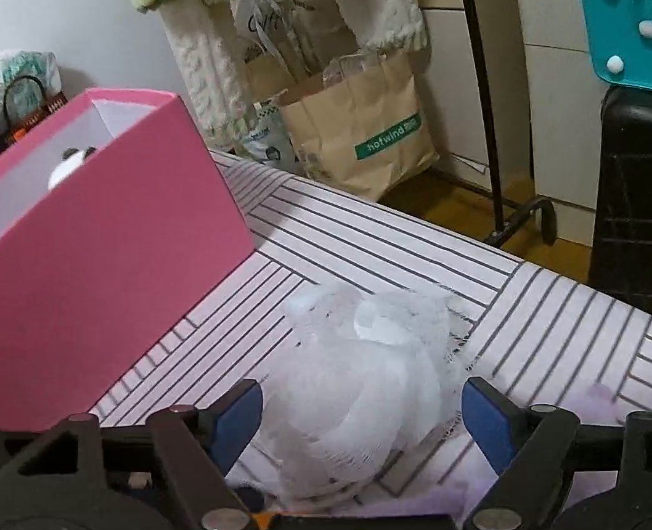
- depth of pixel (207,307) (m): 0.259
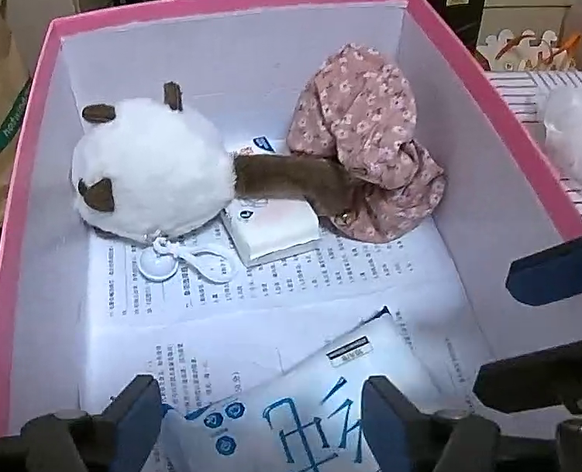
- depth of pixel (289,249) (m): 0.312
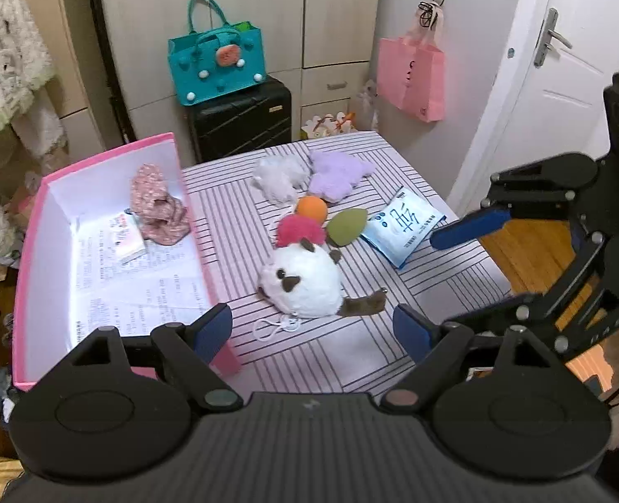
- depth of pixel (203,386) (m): 0.066
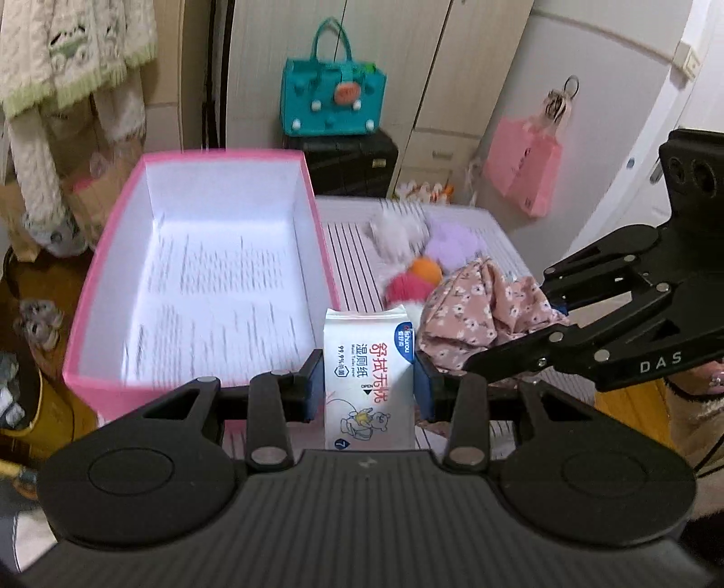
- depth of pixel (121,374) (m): 0.247
